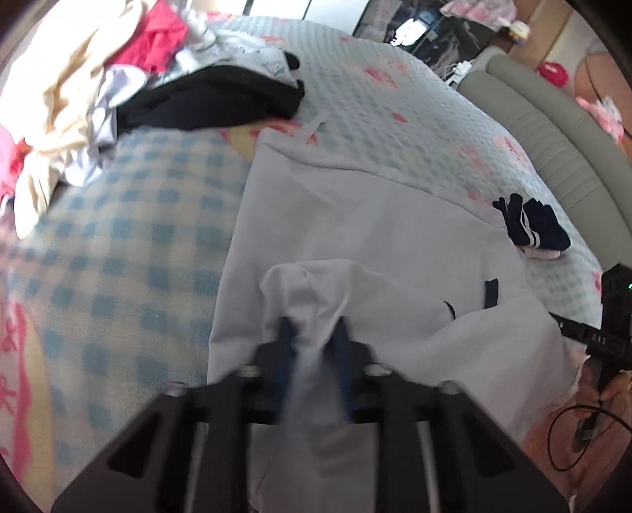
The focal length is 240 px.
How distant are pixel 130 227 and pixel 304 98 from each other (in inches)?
12.76

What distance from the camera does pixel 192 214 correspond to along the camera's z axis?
137 mm

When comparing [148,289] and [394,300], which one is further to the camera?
[394,300]

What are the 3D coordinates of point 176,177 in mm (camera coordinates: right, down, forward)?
(-97, -61, 151)

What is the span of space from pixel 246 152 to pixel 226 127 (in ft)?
0.17

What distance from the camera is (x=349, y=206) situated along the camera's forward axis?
0.19 meters

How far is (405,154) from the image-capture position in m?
0.31

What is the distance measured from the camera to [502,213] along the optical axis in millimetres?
329

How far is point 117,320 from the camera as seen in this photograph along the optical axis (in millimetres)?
89

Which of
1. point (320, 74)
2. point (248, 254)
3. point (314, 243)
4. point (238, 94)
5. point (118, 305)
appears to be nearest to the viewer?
point (118, 305)

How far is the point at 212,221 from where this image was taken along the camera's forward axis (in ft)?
0.46

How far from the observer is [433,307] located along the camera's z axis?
0.16m

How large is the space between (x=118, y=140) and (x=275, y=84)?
0.19m

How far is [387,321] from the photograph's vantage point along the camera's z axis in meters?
0.14

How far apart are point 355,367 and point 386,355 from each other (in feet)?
0.20

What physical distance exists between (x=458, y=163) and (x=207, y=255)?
1.548ft

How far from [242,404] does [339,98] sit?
0.45 m

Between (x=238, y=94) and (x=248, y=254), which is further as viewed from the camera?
(x=238, y=94)

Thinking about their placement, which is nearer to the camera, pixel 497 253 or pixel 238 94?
pixel 238 94

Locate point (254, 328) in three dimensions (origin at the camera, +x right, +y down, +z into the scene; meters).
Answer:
(-0.028, 0.034, 0.119)

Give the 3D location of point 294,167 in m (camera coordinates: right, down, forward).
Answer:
(-0.013, -0.080, 0.196)

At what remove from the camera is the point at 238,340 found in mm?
113

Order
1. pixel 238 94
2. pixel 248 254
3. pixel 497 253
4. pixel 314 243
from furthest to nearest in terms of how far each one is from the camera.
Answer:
1. pixel 497 253
2. pixel 238 94
3. pixel 314 243
4. pixel 248 254
